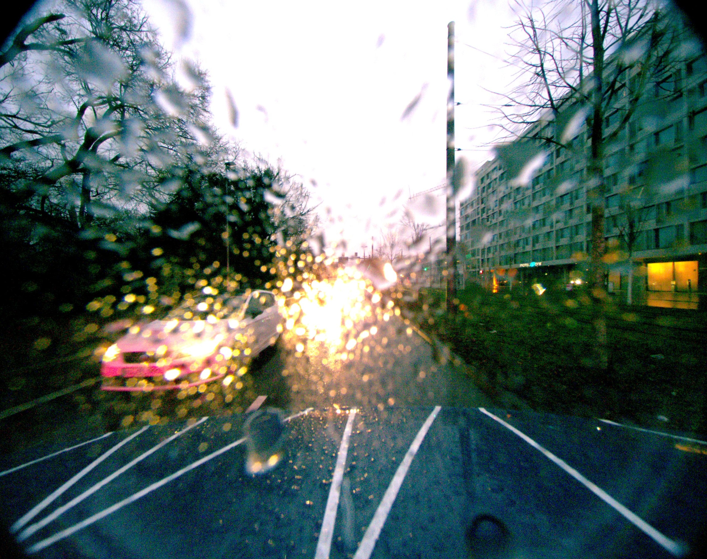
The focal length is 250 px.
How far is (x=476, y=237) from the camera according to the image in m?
76.7

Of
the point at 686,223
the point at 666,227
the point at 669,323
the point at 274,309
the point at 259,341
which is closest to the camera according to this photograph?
the point at 259,341

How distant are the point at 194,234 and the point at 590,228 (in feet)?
166

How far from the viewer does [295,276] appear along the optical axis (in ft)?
110

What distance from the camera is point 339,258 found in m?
58.6

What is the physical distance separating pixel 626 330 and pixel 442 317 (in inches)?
204

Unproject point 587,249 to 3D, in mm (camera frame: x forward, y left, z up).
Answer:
(37667, -35287, 5046)

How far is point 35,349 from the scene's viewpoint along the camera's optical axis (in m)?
5.59

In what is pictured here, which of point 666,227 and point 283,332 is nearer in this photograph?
point 283,332

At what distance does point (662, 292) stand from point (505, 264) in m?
30.3

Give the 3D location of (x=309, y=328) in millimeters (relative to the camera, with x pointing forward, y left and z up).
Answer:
(8946, 1619, -1667)

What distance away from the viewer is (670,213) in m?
28.2

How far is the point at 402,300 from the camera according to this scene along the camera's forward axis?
18.1m

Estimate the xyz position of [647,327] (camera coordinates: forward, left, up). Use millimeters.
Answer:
(7544, -8892, -1385)

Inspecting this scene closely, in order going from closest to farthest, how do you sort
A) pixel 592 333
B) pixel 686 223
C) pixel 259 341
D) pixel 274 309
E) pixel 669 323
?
pixel 259 341 < pixel 274 309 < pixel 592 333 < pixel 669 323 < pixel 686 223

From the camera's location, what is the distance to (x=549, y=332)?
286 inches

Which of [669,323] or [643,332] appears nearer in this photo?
[643,332]

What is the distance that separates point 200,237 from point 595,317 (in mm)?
18682

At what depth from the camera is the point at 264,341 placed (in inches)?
206

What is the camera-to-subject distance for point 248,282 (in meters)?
19.0

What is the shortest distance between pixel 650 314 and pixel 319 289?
19423 millimetres

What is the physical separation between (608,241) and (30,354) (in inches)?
2065
